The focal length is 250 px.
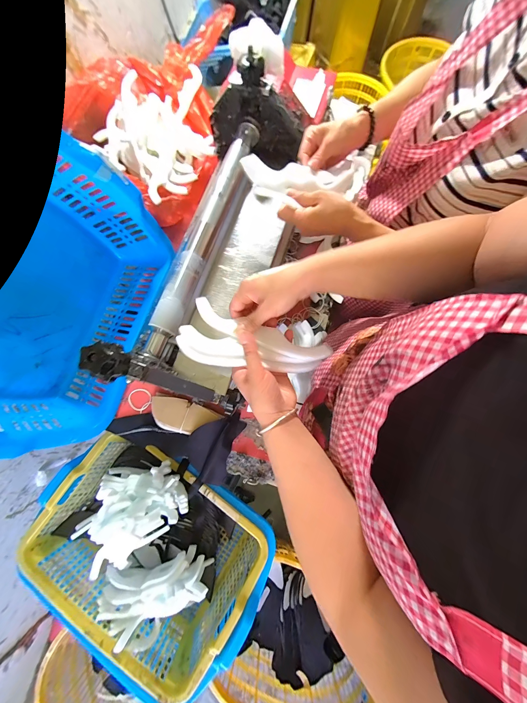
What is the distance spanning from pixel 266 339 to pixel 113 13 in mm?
932

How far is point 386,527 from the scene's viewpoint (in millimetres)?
159

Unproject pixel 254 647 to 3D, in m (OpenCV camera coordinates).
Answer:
(-0.035, 1.124, 0.967)

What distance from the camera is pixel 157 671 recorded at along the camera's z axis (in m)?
0.529

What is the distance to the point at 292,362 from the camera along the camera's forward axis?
357mm

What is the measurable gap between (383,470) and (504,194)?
365 millimetres

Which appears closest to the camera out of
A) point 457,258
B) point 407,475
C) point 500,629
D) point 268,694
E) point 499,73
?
point 500,629

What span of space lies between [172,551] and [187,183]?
0.911 m

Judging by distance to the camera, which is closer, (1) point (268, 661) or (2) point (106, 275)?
(2) point (106, 275)

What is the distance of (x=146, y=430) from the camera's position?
57.0 cm

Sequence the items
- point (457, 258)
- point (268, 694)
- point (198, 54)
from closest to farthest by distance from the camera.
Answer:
point (457, 258) → point (198, 54) → point (268, 694)

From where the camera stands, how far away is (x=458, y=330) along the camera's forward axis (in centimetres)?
17.4

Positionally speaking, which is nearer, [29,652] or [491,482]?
[491,482]

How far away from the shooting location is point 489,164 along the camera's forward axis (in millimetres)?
299

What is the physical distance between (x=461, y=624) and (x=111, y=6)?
3.906 ft

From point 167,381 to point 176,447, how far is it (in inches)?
11.38

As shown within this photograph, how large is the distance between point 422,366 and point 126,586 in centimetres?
77.2

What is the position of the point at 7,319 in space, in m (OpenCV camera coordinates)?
(-0.524, -0.065, 0.521)

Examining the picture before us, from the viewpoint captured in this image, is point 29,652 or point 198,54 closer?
point 198,54

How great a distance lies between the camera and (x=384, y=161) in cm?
40.5

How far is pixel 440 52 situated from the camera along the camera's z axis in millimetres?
1583

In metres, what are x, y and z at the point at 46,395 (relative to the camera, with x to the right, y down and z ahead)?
(-0.507, 0.102, 0.595)

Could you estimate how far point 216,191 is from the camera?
43.9 centimetres
